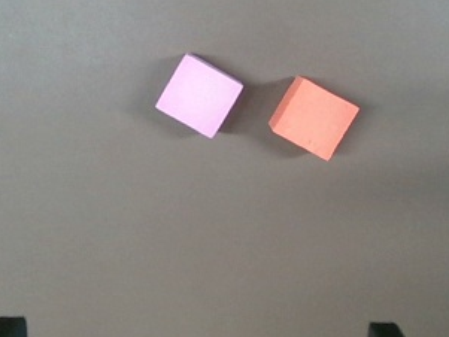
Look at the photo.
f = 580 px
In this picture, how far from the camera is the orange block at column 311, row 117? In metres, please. About 0.558 m.
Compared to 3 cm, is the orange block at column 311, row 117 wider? Yes.
